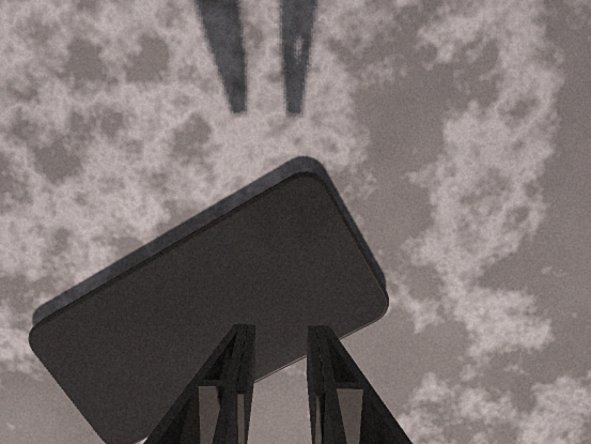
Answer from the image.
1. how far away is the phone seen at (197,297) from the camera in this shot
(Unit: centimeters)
19.7 cm
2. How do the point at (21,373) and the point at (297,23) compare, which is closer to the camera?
The point at (297,23)
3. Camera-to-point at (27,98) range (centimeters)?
18.4 cm
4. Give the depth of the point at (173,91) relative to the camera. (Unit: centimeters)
18.4 cm
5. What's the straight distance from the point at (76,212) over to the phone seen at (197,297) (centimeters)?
6.7 cm
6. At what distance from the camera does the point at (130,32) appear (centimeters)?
17.9 cm
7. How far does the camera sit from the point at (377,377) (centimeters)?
21.7 cm
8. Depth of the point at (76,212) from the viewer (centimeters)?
19.6 cm
